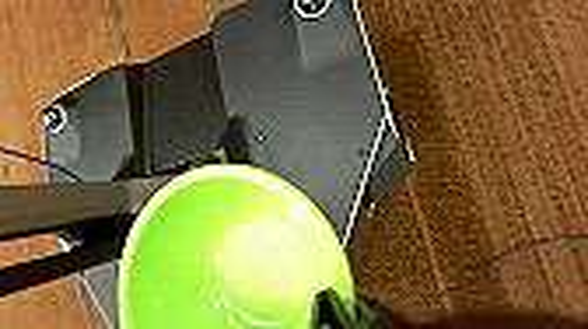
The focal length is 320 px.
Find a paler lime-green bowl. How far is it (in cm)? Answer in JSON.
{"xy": [232, 253], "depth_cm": 16.4}
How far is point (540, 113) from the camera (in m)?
0.601
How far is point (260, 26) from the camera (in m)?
0.471
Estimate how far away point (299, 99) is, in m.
0.439
